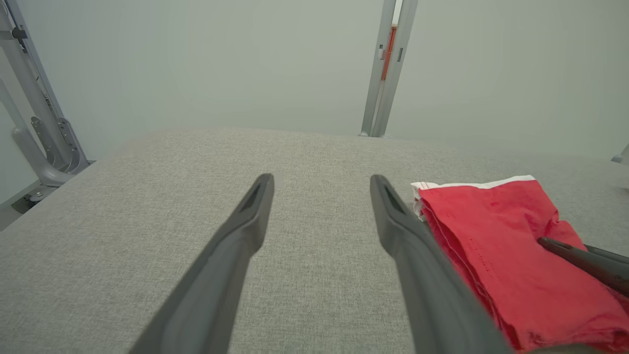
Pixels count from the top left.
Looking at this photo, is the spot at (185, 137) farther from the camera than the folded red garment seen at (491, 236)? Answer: yes
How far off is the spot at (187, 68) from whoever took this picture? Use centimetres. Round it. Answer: Close to 69 cm.
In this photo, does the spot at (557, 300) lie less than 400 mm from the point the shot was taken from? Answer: yes
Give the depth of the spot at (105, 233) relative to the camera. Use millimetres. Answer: About 231 mm from the camera.
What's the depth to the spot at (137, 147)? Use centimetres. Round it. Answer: It's 38 cm away.
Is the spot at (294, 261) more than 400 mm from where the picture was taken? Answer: no
